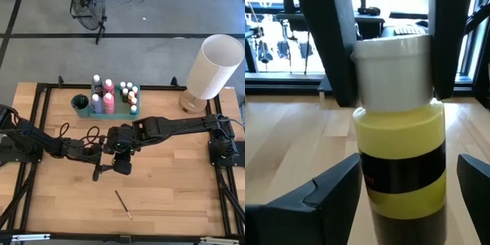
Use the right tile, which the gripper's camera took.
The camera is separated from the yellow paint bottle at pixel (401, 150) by 7.1 cm.
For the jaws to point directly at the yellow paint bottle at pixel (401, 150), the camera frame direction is up.
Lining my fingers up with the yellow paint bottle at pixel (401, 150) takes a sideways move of 0.6 cm left.
